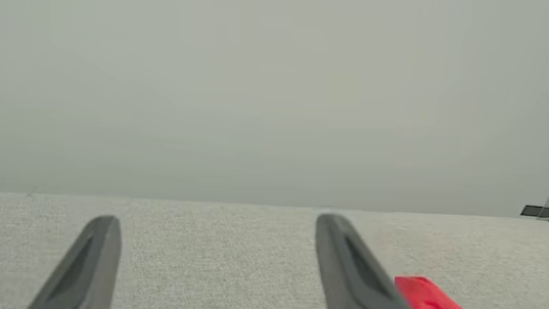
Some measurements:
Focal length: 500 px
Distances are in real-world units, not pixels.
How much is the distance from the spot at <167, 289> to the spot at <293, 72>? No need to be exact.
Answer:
They're about 0.40 m apart.
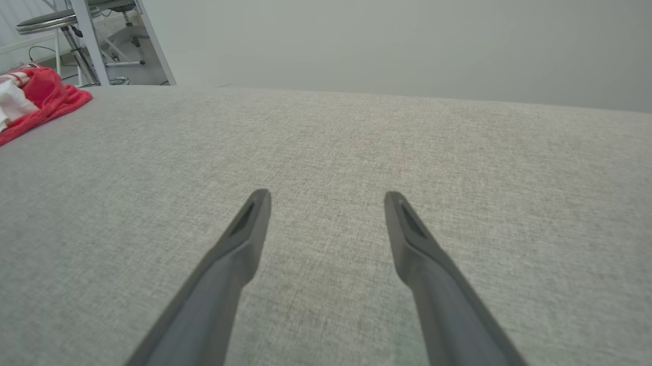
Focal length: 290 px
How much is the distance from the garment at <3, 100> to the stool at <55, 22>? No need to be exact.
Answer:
They're about 1.14 m apart.
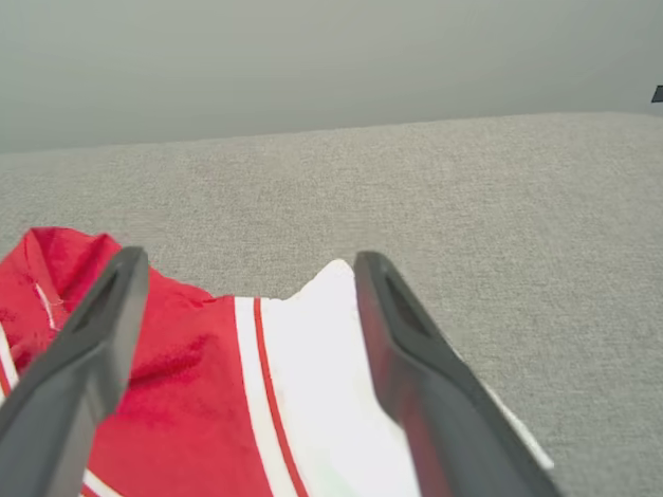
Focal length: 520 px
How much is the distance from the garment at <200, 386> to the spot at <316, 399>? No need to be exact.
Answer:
They're about 0.05 m apart.
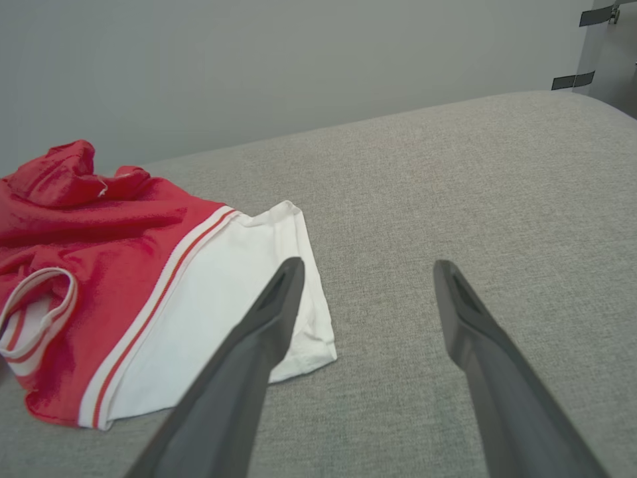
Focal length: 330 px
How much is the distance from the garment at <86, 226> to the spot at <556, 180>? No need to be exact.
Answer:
They're about 0.37 m apart.
